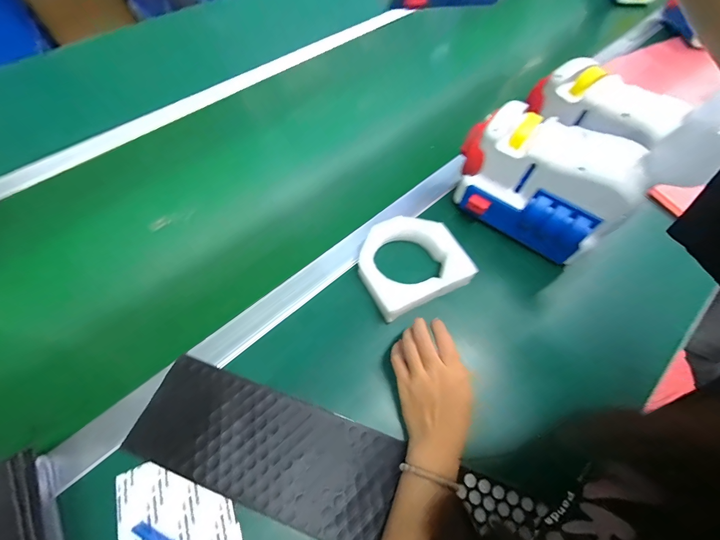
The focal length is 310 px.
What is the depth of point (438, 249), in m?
0.372
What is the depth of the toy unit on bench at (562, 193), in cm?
37.7
